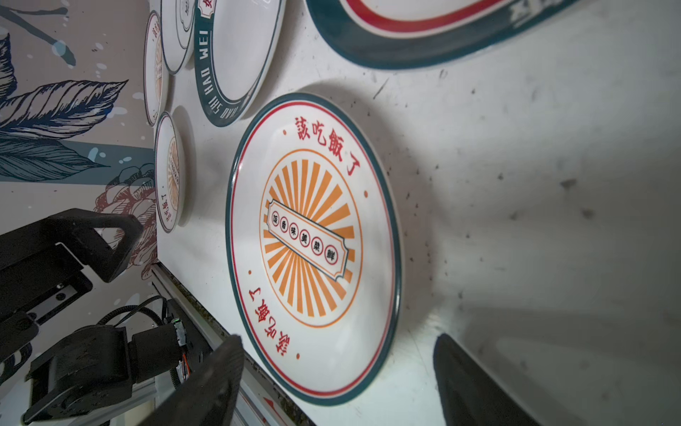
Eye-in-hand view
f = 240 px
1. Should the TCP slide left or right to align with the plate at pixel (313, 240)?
left
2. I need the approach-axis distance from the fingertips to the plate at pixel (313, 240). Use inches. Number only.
2.7
